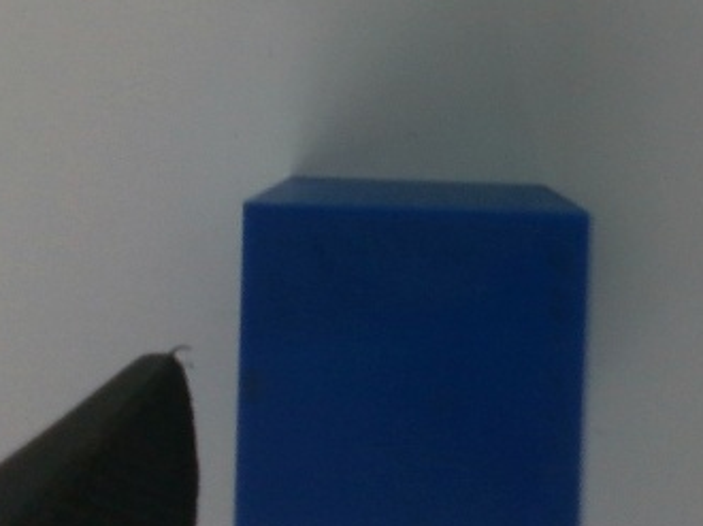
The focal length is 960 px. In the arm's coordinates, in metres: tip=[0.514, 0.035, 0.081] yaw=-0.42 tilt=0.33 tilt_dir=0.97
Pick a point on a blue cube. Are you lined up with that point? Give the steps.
Blue cube: pixel (414, 365)
Going straight down, the gripper lands at: (476, 352)
Error right in the picture ≈ -0.009 m
Error up in the picture ≈ -0.001 m
Picture right, in the arm's axes = (cos(yaw), sin(yaw)) = (cos(-0.42), sin(-0.42)) = (0.913, -0.408)
Picture up, in the arm's axes = (-sin(yaw), cos(yaw)) = (0.408, 0.913)
Move = error right * picture right + error up * picture up = -0.009 * (0.913, -0.408) + (-0.001) * (0.408, 0.913) = (-0.009, 0.003) m
Target = tip + move = (0.514, 0.035) + (-0.009, 0.003) = (0.505, 0.038) m
Distance to move = sqrt((-0.009)^2 + 0.003^2) = 0.009 m
Lined up (within 0.02 m)? 0.009 < 0.02, so yes
